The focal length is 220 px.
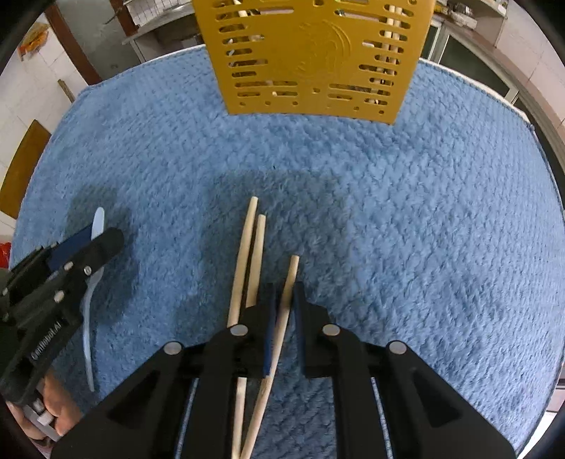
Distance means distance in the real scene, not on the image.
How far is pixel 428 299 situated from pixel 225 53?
0.220 m

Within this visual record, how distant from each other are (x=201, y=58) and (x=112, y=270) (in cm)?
29.7

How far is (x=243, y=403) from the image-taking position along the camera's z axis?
0.334 ft

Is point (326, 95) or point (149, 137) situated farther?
point (149, 137)

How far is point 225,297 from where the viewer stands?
0.413ft

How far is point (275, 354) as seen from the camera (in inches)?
4.35

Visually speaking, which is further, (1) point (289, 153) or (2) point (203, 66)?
(2) point (203, 66)

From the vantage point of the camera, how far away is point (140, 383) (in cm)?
4.7

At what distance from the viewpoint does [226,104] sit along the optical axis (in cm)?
16.3

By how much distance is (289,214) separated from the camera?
0.139 metres

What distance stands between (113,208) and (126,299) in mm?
86

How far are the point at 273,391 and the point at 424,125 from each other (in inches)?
9.93

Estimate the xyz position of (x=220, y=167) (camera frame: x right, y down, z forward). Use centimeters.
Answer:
(-4.8, -4.9, 15.5)

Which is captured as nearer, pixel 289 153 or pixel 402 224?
pixel 402 224

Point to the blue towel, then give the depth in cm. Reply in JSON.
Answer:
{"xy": [423, 230], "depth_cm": 13.0}

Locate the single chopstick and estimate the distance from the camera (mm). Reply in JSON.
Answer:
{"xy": [288, 300], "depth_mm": 121}

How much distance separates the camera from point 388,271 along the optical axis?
0.123 meters

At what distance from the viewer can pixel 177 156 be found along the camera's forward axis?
163 millimetres

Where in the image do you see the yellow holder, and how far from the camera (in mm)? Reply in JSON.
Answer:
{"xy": [314, 59], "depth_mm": 115}

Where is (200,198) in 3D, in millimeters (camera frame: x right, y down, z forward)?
(-60, -24, 149)
